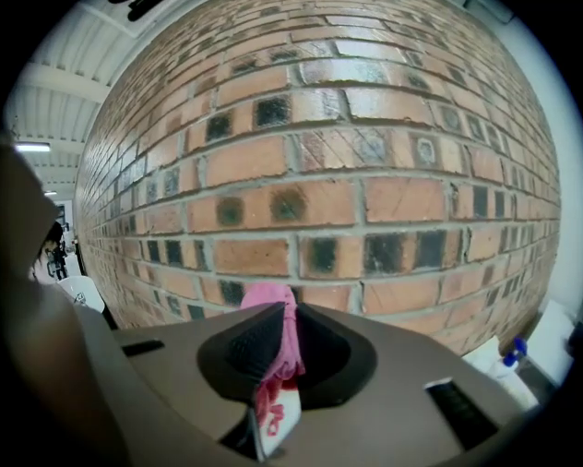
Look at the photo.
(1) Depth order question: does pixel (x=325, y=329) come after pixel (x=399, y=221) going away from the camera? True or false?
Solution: false
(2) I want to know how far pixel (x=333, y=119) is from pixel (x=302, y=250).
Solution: 15.6 cm
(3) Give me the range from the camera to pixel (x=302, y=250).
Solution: 15.7 cm
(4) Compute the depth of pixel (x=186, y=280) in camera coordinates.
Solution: 20.3 cm
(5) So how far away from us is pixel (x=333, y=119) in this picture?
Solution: 12.8 cm
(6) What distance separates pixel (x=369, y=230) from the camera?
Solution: 14.1 cm
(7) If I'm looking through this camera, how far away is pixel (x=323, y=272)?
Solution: 15.7 cm
